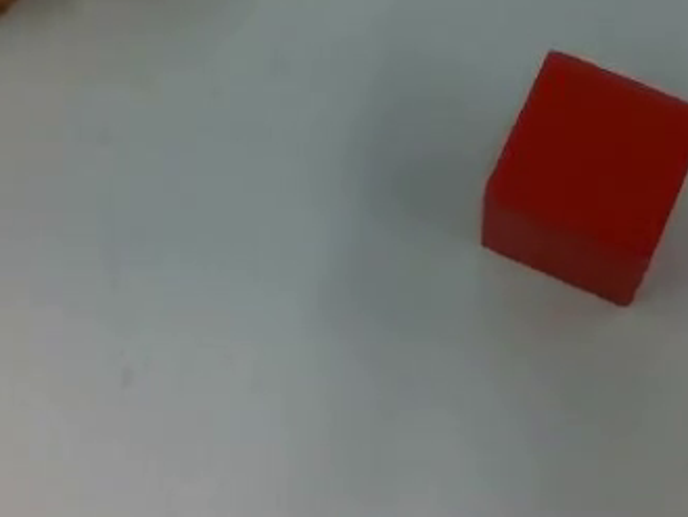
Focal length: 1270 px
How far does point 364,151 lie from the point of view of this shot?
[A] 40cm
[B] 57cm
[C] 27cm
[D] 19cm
A
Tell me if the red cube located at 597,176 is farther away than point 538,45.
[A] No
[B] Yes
A
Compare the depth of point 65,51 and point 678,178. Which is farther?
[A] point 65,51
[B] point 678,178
A
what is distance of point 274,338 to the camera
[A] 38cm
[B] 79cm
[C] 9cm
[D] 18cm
A
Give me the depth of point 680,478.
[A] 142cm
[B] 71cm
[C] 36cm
C
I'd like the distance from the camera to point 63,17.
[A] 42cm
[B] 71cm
A
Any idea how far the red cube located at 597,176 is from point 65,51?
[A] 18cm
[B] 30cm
A
